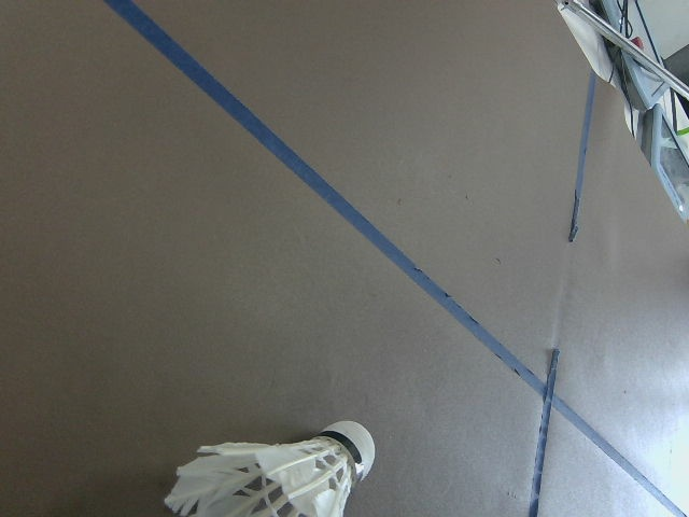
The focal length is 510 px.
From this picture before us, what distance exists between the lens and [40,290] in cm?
17.5

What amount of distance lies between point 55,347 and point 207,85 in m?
0.13

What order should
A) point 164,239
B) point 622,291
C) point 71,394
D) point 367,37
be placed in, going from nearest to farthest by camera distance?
point 71,394 < point 164,239 < point 367,37 < point 622,291

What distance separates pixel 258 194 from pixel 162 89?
0.202 ft

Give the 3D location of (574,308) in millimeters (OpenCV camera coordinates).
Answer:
(203, 36, 446)

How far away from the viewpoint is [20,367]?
6.57 inches

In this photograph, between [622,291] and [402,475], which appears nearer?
[402,475]

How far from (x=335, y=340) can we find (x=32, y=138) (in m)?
0.16

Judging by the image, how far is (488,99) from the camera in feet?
1.35

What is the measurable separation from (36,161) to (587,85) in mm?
573

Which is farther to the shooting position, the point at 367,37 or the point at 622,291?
the point at 622,291

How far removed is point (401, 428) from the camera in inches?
10.94

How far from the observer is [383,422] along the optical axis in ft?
0.89

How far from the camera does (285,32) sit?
275 mm

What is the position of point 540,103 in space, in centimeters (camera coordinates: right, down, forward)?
(18.7, -15.5, 47.9)

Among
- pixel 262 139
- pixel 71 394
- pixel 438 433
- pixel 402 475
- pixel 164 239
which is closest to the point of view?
pixel 71 394

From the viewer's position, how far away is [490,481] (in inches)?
12.64

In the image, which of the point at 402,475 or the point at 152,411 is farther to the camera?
the point at 402,475

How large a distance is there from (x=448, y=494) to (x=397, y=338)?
0.10m

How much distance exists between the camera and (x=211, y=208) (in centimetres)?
22.5

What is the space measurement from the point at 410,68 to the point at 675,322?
1.649ft

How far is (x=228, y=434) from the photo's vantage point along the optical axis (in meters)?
0.21

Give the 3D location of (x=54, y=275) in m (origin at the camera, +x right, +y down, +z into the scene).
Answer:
(-0.102, 0.003, 0.179)
